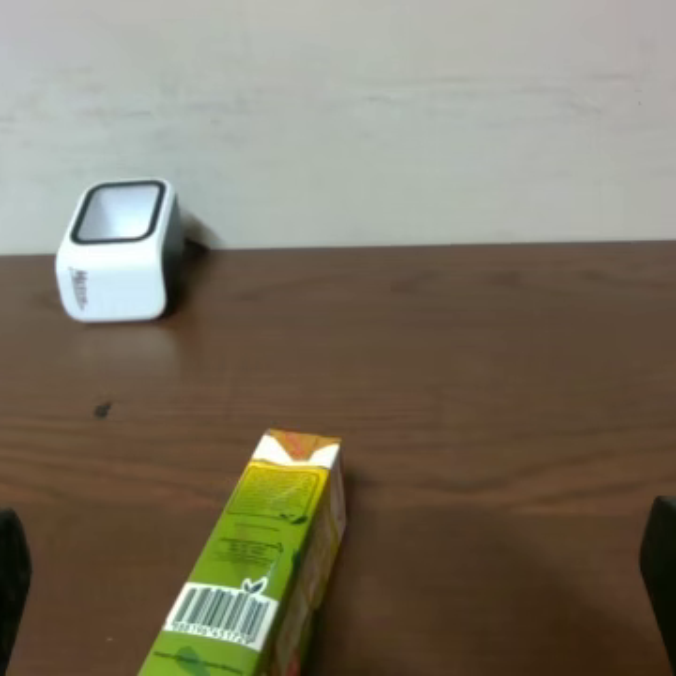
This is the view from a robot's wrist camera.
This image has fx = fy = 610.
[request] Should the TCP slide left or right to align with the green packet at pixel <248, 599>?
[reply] left
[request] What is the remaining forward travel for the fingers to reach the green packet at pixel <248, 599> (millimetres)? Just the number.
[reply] 80
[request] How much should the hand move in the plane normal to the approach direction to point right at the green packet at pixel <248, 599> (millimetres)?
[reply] 26 to the left / 98 down
